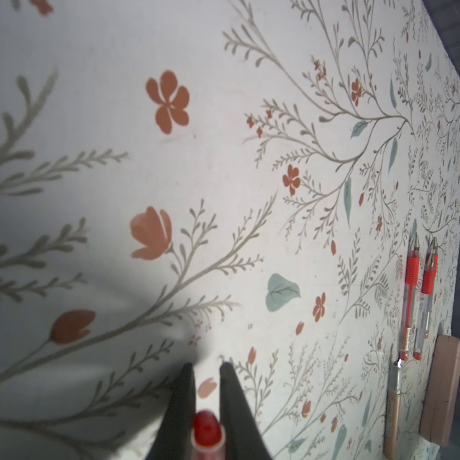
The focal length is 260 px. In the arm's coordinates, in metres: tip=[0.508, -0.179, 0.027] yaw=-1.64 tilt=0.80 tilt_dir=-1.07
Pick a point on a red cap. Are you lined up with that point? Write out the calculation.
Red cap: pixel (207, 430)
Going straight down, the gripper lands at: (196, 368)
Error right in the picture ≈ -0.012 m (measured in the arm's xy plane; from this camera angle, the point appears right of the landing spot)
Error up in the picture ≈ -0.004 m
Picture right, in the arm's axes = (cos(yaw), sin(yaw)) = (cos(-1.64), sin(-1.64)) = (-0.069, -0.998)
Picture up, in the arm's axes = (-sin(yaw), cos(yaw)) = (0.998, -0.069)
Move = error right * picture right + error up * picture up = -0.012 * (-0.069, -0.998) + (-0.004) * (0.998, -0.069) = (-0.003, 0.012) m
Target = tip + move = (0.508, -0.179) + (-0.003, 0.012) = (0.505, -0.167) m
Length of the move = sqrt((-0.003)^2 + 0.012^2) = 0.012 m
Lined up (within 0.02 m)? 0.012 < 0.02, so yes
